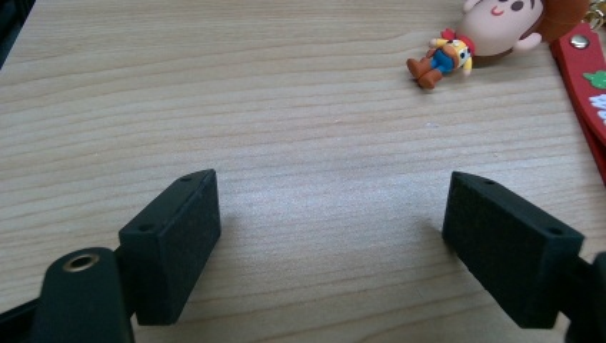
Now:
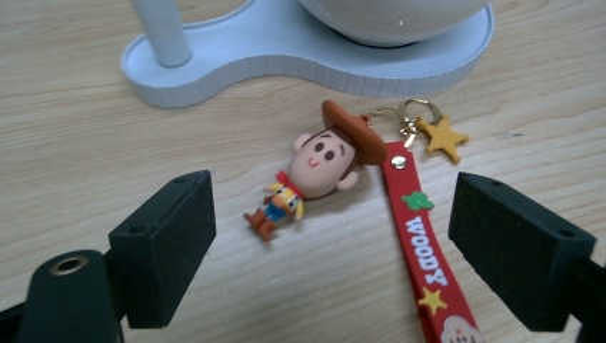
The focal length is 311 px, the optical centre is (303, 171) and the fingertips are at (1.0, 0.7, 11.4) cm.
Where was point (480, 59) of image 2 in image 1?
out of view
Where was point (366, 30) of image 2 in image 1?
out of view
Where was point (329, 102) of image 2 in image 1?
out of view
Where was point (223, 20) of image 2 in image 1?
out of view
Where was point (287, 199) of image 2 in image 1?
[460, 49]
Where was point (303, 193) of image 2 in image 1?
[475, 48]
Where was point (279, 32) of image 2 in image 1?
out of view
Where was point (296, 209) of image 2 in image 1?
[465, 63]
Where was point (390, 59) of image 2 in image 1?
out of view
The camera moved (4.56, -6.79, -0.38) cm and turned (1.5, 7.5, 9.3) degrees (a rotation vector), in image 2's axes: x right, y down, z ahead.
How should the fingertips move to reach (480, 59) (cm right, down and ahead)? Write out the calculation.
Match in image 1: out of view, so can't triangulate
Depth by eye ~ 21.4 cm
Right of the camera ~ 12.3 cm
Down from the camera ~ -7.8 cm
From the fingertips = (right, down, depth) - fingertips = (12.3, -7.8, 21.4) - (1.0, 0.7, 11.4) = (11.3, -8.5, 10.0) cm
Between the fingers? no
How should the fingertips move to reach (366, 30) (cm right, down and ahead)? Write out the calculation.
Match in image 1: out of view, so can't triangulate
Depth by eye ~ 16.2 cm
Right of the camera = (x - centre x) * depth / focal length = (366 - 303) * 16.2 / 311 = 3.3 cm
Down from the camera = (y - centre y) * depth / focal length = (30 - 171) * 16.2 / 311 = -7.3 cm
From the fingertips = (right, down, depth) - fingertips = (3.3, -7.3, 16.2) - (1.0, 0.7, 11.4) = (2.3, -8.0, 4.8) cm
Between the fingers? no
